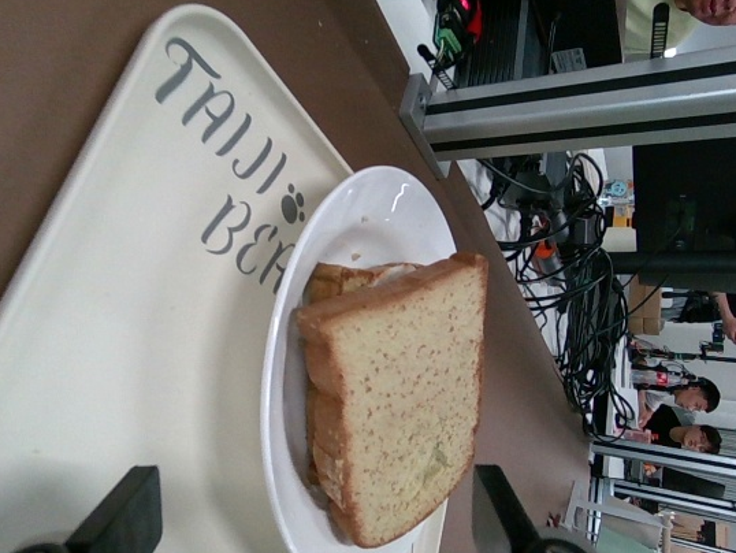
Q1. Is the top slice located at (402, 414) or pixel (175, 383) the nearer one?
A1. Pixel (175, 383).

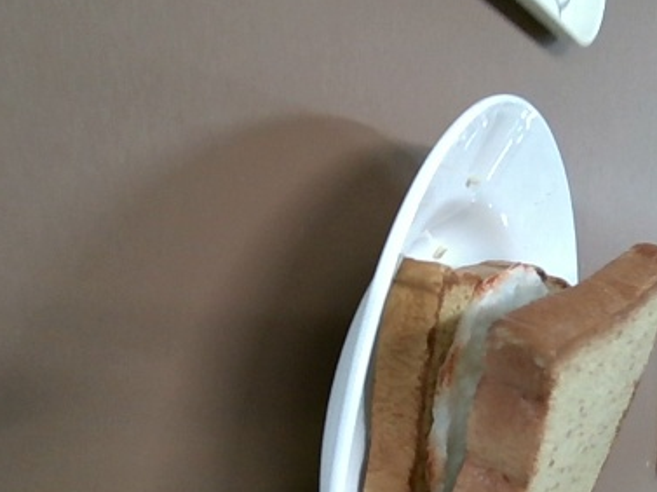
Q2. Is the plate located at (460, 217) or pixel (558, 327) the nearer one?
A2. Pixel (558, 327).

